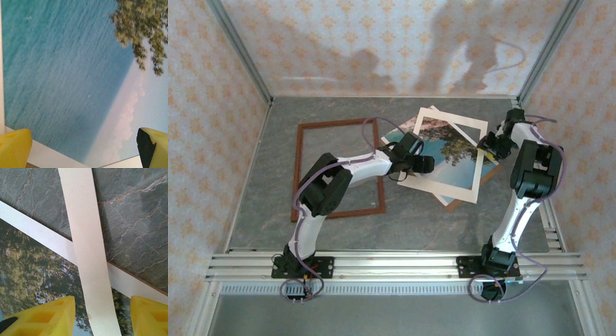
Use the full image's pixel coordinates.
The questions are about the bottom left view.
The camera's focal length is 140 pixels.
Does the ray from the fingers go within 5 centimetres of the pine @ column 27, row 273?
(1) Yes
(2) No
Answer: 2
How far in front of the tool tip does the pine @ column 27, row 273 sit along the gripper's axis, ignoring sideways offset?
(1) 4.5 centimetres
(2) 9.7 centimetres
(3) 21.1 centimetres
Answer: 1
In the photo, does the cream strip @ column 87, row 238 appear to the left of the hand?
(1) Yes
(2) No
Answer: 1
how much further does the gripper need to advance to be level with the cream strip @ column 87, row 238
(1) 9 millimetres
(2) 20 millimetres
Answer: 2
